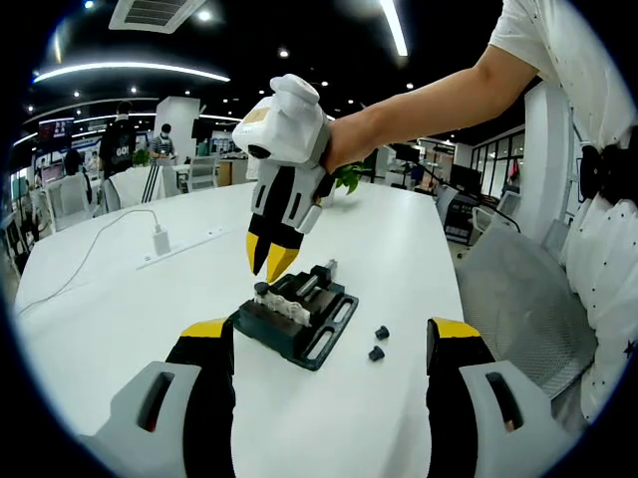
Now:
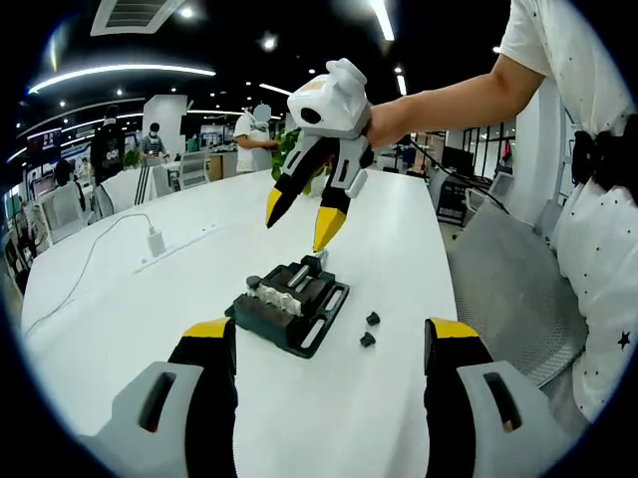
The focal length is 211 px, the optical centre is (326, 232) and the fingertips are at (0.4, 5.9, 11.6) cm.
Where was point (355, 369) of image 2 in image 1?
[362, 382]
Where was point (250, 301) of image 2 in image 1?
[257, 308]
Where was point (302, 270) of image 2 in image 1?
[311, 280]
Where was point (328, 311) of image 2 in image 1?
[336, 323]
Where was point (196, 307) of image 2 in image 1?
[199, 309]
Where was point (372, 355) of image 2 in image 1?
[380, 368]
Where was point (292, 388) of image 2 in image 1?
[297, 399]
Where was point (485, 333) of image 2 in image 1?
[493, 349]
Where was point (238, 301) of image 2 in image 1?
[244, 307]
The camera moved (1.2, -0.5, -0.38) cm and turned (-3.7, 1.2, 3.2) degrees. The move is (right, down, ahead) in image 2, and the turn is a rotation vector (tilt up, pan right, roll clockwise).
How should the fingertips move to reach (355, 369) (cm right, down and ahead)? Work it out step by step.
Match in image 1: (362, 382)
Lens distortion: too large to triangulate
Depth ≈ 20.4 cm
Right of the camera ≈ 3.3 cm
Down from the camera ≈ 15.8 cm
From the fingertips = (right, down, depth) - fingertips = (3.3, 15.8, 20.4) - (0.4, 5.9, 11.6) = (2.9, 9.9, 8.8) cm
Between the fingers? no
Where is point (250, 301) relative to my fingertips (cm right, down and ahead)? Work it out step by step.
Match in image 1: (257, 308)
Lens distortion: small
With the camera's turn undone = (257, 308) rotated by (3.7, -1.2, -3.2) degrees = (258, 297)
Parallax in x = 258 - 250 = 8 px, too small to triangulate
Depth ≈ 23.9 cm
Right of the camera ≈ -9.4 cm
Down from the camera ≈ 8.5 cm
From the fingertips = (right, down, depth) - fingertips = (-9.4, 8.5, 23.9) - (0.4, 5.9, 11.6) = (-9.8, 2.6, 12.3) cm
Between the fingers? no
